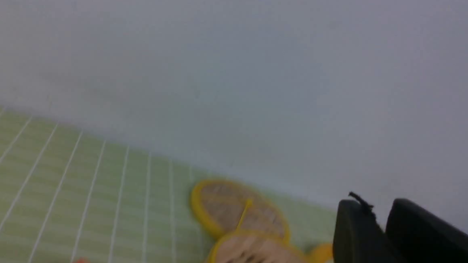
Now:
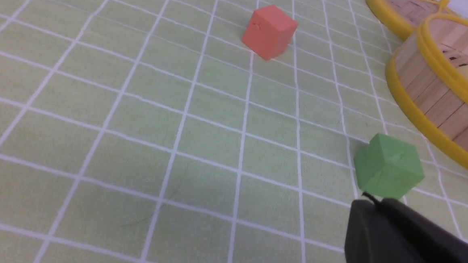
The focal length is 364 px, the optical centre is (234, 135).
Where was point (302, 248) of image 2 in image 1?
out of view
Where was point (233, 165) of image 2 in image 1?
out of view
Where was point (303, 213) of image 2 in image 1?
out of view
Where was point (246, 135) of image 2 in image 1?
out of view
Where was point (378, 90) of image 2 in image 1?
out of view
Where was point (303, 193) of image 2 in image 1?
out of view
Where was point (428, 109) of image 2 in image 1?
out of view
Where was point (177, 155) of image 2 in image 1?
out of view
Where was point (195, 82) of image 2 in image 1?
out of view
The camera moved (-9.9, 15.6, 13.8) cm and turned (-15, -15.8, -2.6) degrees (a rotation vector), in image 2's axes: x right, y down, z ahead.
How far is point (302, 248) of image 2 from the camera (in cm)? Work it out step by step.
Same point in image 1: out of view, so can't triangulate
Depth by eye ~ 23.5 cm
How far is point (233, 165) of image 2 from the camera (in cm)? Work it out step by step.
Same point in image 1: out of view, so can't triangulate
Depth by eye ~ 26.0 cm
